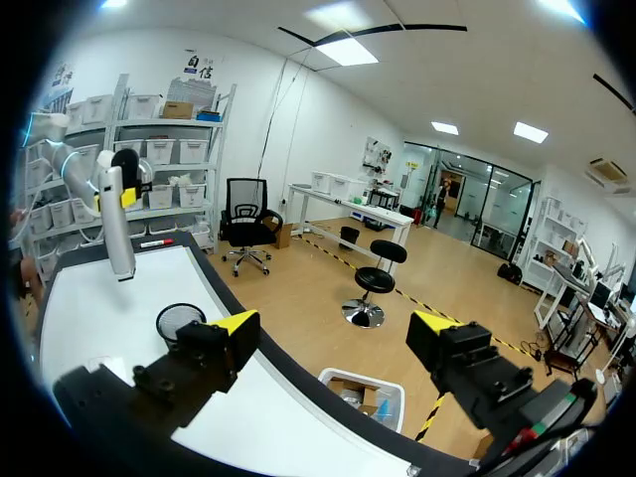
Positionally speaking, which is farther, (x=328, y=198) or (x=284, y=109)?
(x=284, y=109)

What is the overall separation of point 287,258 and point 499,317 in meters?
2.740

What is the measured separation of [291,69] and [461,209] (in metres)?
5.322

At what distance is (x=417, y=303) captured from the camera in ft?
6.505

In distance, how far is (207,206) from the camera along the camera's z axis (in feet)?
5.938

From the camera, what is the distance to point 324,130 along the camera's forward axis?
3.232 metres

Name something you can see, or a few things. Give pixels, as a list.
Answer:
- black cup [180, 322]
- probe [117, 234]

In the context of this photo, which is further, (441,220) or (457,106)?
(441,220)

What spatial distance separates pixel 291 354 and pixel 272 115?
2780mm

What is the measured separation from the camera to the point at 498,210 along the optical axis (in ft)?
14.455

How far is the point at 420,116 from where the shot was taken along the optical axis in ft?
12.538

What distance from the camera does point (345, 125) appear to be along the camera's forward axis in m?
3.555

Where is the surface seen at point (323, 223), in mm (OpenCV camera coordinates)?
(-132, -297, 3962)

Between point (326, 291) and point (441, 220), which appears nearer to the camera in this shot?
point (326, 291)

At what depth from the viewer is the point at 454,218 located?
5.166 metres

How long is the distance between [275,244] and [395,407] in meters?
2.250

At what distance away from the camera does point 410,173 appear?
5542 mm

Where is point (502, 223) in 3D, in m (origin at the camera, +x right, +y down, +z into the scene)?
(4.773, -0.435, 4.358)
